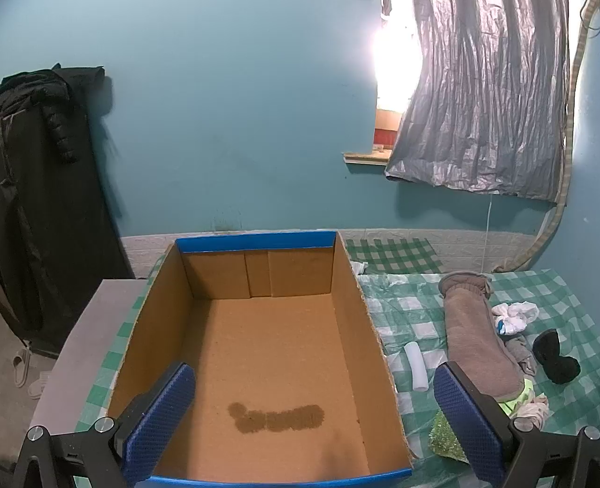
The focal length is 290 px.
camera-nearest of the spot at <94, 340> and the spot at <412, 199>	The spot at <94, 340>.
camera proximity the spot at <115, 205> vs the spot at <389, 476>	The spot at <389, 476>.
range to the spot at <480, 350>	0.285 m.
